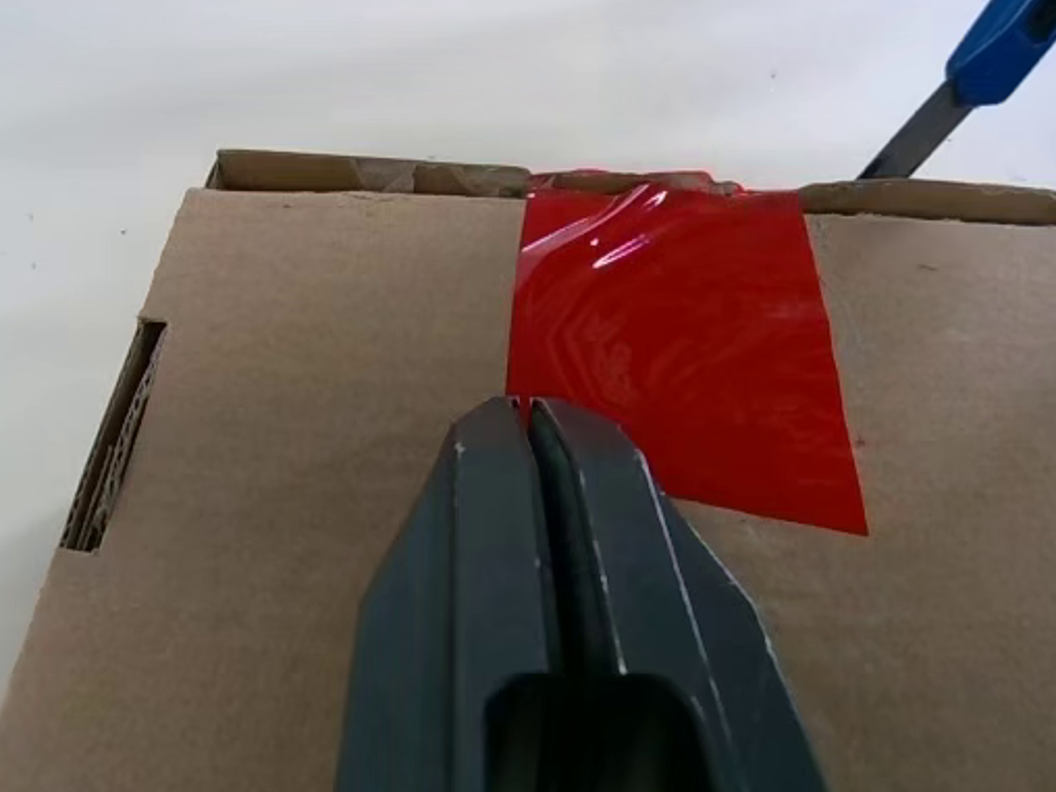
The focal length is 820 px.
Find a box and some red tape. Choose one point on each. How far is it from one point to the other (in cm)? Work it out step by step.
Box: pixel (325, 321), depth ≈ 11.4 cm
Red tape: pixel (666, 306), depth ≈ 11.6 cm
Difference in the image plane ≈ 4.8 cm
Depth difference = 11.6 - 11.4 = 0.2 cm
Distance = sqrt(difference in the image plane^2 + depth difference^2) = sqrt(4.8^2 + 0.2^2) = 4.8 cm
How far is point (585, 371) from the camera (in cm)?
11.0
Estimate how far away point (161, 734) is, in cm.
8.2
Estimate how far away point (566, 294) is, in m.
0.117
